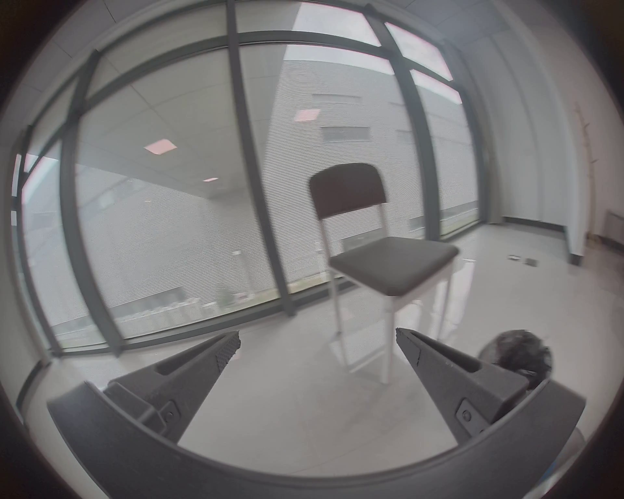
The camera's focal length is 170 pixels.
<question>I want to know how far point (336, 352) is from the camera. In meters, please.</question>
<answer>The distance between the lens and point (336, 352) is 0.700 m.</answer>
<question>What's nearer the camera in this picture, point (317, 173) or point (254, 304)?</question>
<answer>For point (317, 173) versus point (254, 304), closer to the camera is point (317, 173).</answer>
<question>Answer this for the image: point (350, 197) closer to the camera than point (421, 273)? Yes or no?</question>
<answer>no</answer>
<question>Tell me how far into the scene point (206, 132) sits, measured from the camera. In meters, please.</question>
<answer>Point (206, 132) lies at roughly 0.709 m from the camera.</answer>
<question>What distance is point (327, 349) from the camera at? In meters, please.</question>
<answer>The camera sees point (327, 349) at a depth of 0.734 m.</answer>
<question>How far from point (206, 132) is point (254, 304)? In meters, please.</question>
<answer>The actual distance between point (254, 304) and point (206, 132) is close to 1.109 m.</answer>
